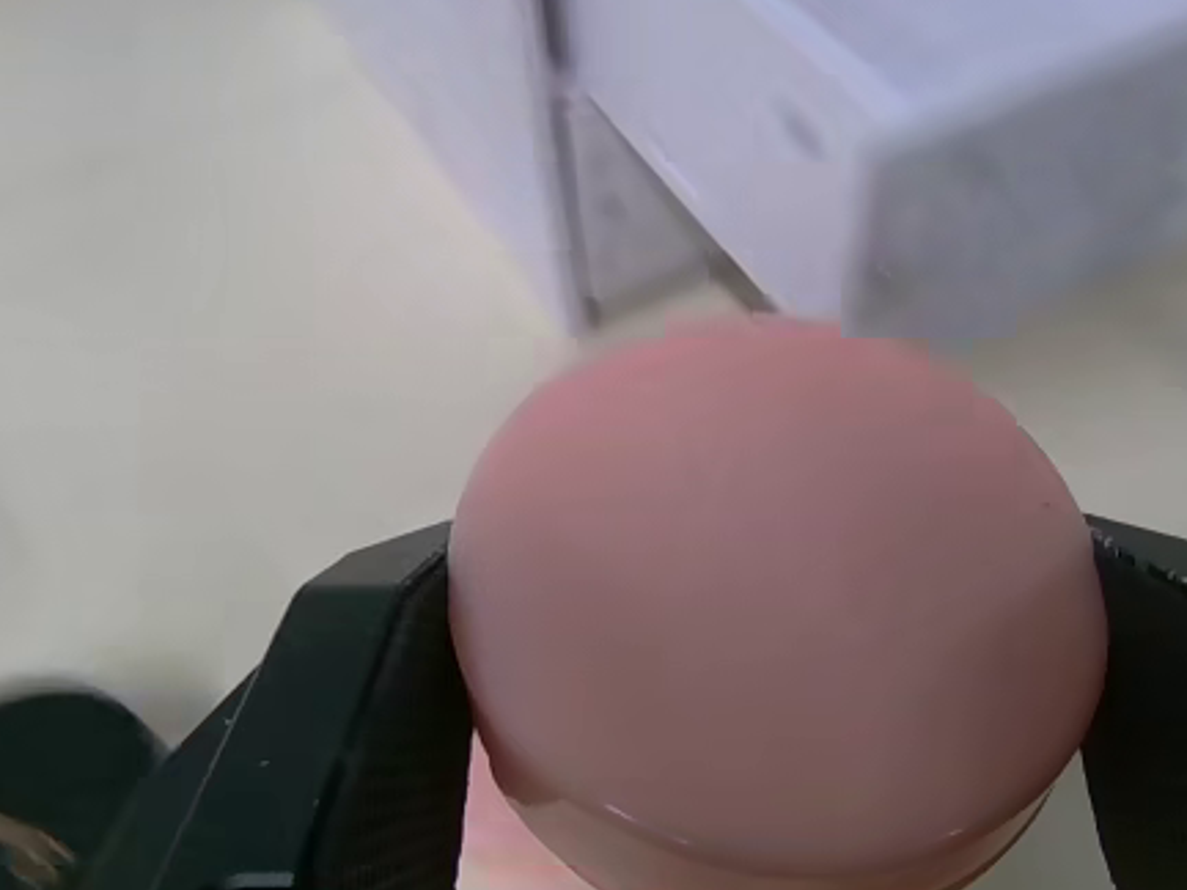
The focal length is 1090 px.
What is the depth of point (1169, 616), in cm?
7.9
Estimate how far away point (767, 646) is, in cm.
8.1
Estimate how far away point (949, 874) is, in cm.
7.7
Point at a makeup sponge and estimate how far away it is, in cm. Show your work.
Location: (778, 608)
Edge pixels: (477, 712), (1089, 542)
Size in pixels = √((1089 - 477)² + (712 - 542)²) = 635 px
True size ≈ 5.1 cm
Depth = focal length × true size / size in pixels = 1090 × 5.1 / 635 = 8.8 cm
